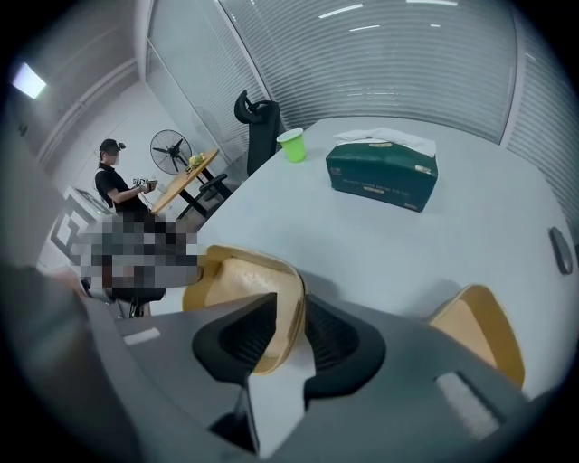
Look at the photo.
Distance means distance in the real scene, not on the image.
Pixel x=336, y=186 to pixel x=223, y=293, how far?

approx 25.2 cm

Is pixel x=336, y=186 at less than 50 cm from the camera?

Yes.

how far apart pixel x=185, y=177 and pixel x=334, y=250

Roughly 145.1 cm.

